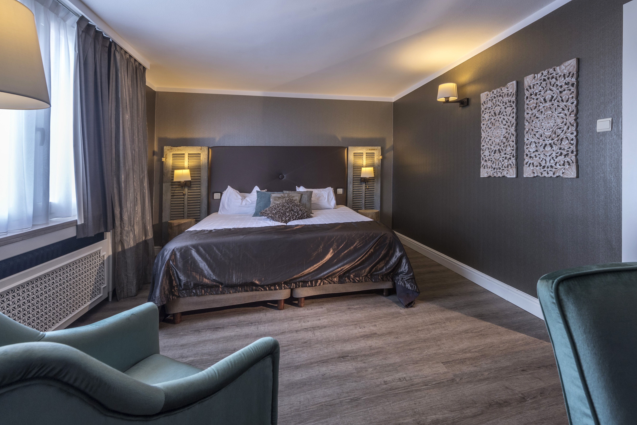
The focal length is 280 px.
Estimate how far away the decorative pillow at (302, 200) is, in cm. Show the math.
Opposite edges: (283, 193), (312, 193)
Real size: about 39.7 cm
Size in the image = 312 - 283 = 29 px
Depth = focal length * real size / size in the image = 280 * 39.7 / 29 = 383.3 cm
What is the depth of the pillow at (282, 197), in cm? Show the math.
Opposite edges: (270, 199), (301, 196)
Real size: about 38.0 cm
Size in the image = sqrt((301 - 270)^2 + (199 - 196)^2) = 31 px
Depth = focal length * real size / size in the image = 280 * 38.0 / 31 = 343.2 cm
